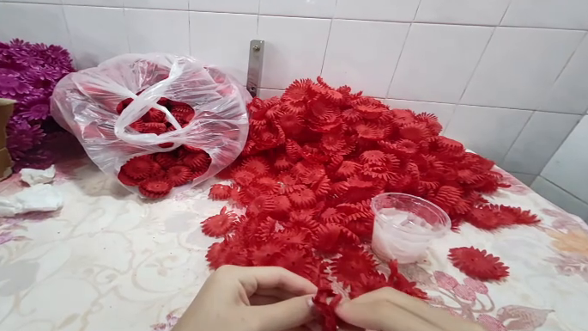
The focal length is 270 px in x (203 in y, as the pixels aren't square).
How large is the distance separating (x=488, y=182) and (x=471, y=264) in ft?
0.618

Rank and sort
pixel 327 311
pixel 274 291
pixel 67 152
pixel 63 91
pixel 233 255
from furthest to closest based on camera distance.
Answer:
pixel 67 152, pixel 63 91, pixel 233 255, pixel 274 291, pixel 327 311

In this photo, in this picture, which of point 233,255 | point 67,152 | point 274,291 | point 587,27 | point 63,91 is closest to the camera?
point 274,291

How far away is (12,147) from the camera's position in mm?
348

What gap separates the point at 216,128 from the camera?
38.1cm

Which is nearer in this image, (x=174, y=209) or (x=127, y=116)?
(x=127, y=116)

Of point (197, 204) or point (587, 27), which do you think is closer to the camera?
point (197, 204)

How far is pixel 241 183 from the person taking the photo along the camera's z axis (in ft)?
1.322

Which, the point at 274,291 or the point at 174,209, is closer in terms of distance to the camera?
the point at 274,291

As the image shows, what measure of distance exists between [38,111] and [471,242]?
2.093ft

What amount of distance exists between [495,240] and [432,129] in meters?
0.233

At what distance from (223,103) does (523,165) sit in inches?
29.05

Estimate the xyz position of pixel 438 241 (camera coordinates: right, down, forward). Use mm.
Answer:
(161, 109, 364)

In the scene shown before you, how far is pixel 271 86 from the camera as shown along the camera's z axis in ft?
1.894

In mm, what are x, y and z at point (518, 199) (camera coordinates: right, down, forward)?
(332, 60, 476)

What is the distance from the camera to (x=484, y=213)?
0.407m

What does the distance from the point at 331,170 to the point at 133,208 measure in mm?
268

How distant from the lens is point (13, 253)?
0.264 metres

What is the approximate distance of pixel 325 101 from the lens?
1.355ft

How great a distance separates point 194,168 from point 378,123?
299mm

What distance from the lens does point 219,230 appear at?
0.316 metres

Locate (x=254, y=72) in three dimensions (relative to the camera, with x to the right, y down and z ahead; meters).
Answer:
(-0.088, -0.271, 0.560)

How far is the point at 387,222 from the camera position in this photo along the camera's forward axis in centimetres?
31.0
